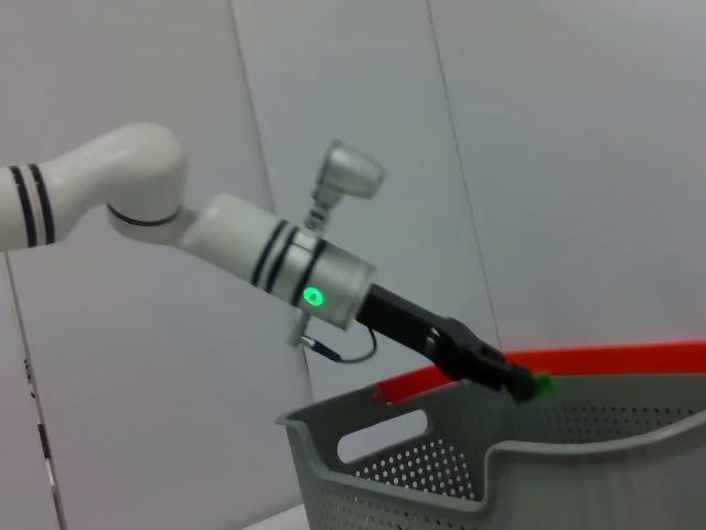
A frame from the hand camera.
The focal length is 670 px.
Which is nearer to the camera, would you say: the surface at x=678, y=112 or the surface at x=18, y=96?
the surface at x=678, y=112
Which is nearer to the camera, would you say: the surface at x=403, y=19 or the surface at x=217, y=414?
the surface at x=403, y=19
Which is nearer to the camera, would you say: the surface at x=70, y=135 or the surface at x=471, y=48?
the surface at x=471, y=48
Estimate the distance that separates the surface at x=70, y=135 and the surface at x=217, y=414.
~42.7 centimeters
does the camera sit more than 52 centimeters from the surface at x=142, y=257
yes
